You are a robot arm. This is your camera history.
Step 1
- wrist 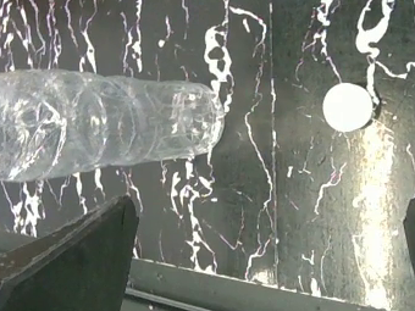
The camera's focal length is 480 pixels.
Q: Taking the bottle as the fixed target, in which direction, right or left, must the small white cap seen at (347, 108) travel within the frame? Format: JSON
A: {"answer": "left"}
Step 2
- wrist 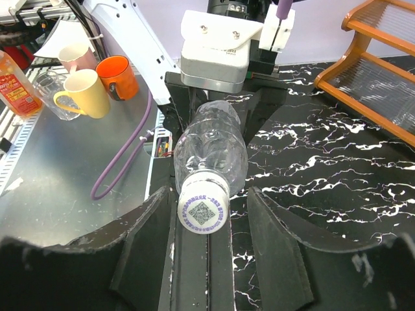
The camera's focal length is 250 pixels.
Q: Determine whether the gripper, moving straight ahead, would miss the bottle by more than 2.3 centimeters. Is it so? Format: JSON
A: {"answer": false}
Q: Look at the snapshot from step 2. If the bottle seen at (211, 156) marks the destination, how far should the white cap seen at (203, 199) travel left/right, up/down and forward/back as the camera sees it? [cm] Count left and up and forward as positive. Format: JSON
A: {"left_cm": -0.4, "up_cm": 2.4, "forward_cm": 3.5}
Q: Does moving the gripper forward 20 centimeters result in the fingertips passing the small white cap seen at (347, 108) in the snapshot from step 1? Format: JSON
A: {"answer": true}
